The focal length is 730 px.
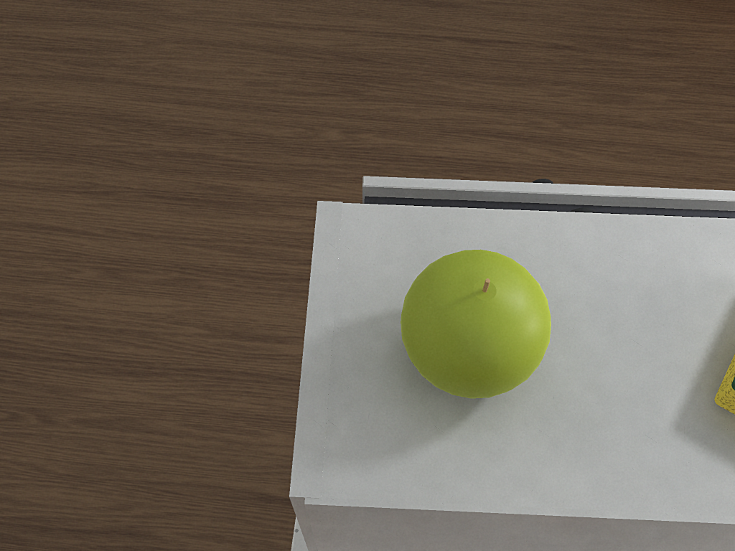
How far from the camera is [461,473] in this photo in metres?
0.407

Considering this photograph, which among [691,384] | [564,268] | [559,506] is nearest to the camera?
[559,506]

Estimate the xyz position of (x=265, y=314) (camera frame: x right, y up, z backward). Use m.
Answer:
(-0.266, -0.102, -1.895)

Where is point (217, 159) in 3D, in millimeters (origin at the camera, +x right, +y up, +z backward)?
(-443, 341, -2150)

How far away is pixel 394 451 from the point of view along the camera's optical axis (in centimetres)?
41.3

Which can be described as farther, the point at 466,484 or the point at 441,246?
the point at 441,246

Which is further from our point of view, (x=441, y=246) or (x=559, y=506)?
(x=441, y=246)

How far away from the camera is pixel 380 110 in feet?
7.386

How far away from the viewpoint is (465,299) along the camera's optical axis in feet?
1.233

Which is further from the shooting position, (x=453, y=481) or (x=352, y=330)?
(x=352, y=330)

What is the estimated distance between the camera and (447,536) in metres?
0.457

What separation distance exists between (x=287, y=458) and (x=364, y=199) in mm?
1157

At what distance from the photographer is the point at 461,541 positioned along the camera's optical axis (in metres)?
0.469

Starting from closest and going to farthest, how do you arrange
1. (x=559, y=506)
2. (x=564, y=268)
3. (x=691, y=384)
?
(x=559, y=506) < (x=691, y=384) < (x=564, y=268)

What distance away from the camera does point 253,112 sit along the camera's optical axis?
2.243 m

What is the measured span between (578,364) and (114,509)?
1.471m

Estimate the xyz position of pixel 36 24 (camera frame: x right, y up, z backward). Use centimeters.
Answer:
(-110.3, 83.5, -243.0)

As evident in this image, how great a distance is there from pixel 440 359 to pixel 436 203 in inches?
12.28

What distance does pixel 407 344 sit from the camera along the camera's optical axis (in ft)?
1.311

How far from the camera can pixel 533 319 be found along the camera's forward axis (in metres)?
0.379

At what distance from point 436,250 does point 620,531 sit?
20.3 centimetres

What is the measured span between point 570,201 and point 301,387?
353 mm

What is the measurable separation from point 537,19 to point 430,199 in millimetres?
2026
